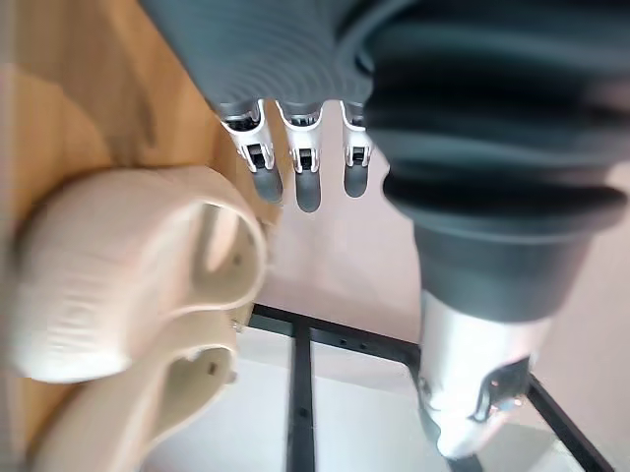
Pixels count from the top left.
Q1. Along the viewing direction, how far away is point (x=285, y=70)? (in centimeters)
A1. roughly 7.1 centimeters

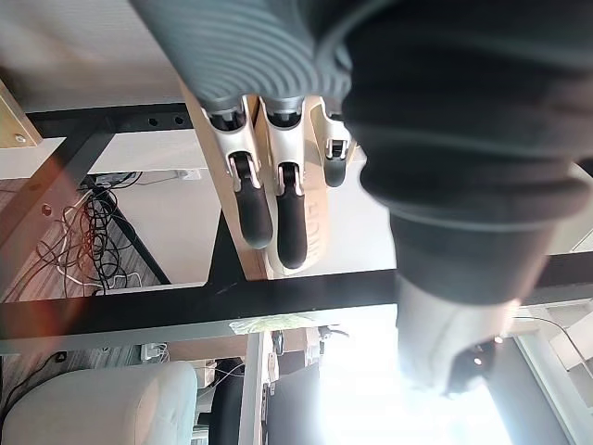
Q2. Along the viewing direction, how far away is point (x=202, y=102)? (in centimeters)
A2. roughly 8.8 centimeters

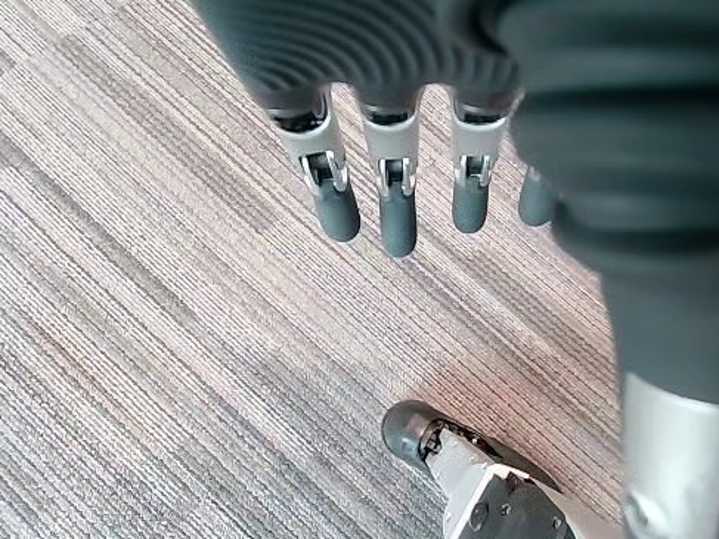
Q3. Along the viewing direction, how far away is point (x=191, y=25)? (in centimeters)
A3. roughly 62.5 centimeters

